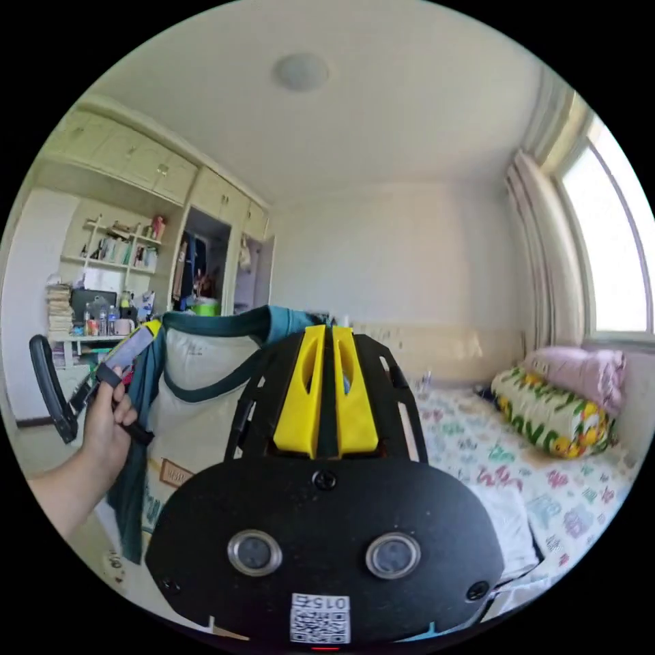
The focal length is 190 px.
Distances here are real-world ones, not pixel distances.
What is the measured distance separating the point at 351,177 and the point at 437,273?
208.7 cm

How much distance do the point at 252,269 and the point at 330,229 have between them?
5.421ft

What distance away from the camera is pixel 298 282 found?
3121mm

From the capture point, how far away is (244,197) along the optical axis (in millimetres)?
2770

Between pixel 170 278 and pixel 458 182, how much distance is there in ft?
14.75

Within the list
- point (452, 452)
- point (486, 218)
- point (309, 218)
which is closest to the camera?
point (452, 452)

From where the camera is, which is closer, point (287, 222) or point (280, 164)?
point (280, 164)

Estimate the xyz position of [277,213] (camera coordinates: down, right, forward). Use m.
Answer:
(-2.318, -1.017, 3.277)

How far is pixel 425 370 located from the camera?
238.3cm

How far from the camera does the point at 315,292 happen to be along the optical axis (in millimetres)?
3022

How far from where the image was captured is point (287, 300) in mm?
3179

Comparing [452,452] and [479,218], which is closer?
[452,452]

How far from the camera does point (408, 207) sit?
2477mm

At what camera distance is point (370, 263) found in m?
2.72

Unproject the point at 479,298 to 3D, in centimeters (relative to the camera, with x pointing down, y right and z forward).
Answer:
(-47.8, 203.9, 215.8)

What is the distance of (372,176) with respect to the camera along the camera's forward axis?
2.51 meters

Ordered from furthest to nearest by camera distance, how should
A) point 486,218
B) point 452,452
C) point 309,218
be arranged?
point 309,218 > point 486,218 > point 452,452

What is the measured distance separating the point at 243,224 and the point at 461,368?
4.07m

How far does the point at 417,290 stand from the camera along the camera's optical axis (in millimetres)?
2477

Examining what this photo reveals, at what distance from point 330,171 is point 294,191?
32.63 inches

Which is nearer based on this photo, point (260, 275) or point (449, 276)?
point (449, 276)

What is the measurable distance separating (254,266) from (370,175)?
263.0 centimetres

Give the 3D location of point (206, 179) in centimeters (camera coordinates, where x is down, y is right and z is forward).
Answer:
(-232.1, -185.8, 200.7)
